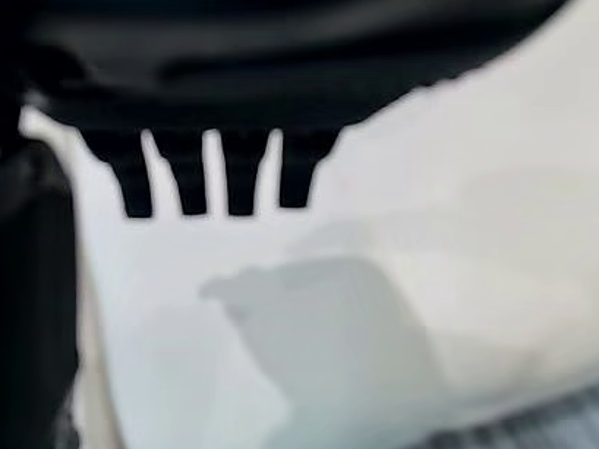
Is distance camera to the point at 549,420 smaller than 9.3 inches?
No.

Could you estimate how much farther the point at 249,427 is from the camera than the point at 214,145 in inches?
3.6 inches.

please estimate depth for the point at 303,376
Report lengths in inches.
9.8 inches.

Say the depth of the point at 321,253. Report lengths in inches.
10.3 inches.

